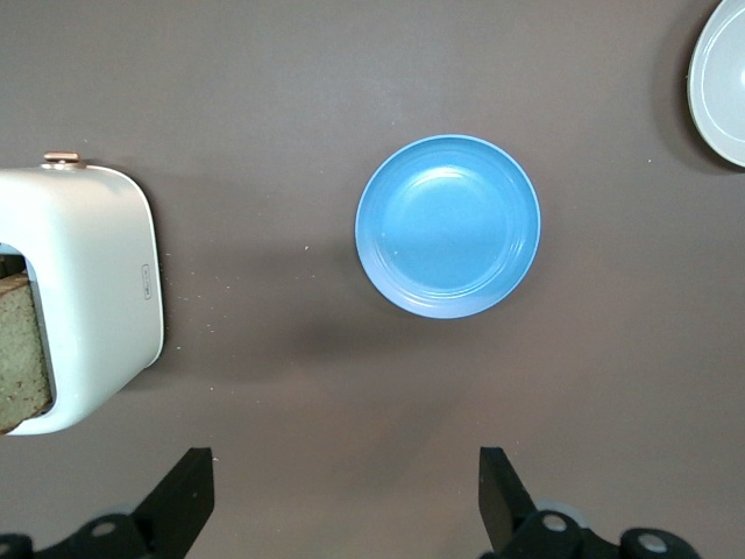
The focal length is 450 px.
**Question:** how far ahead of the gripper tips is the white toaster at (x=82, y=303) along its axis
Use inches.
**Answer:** 8.2

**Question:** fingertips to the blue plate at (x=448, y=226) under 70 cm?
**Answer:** yes

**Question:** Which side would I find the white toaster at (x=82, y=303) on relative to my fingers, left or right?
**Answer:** left

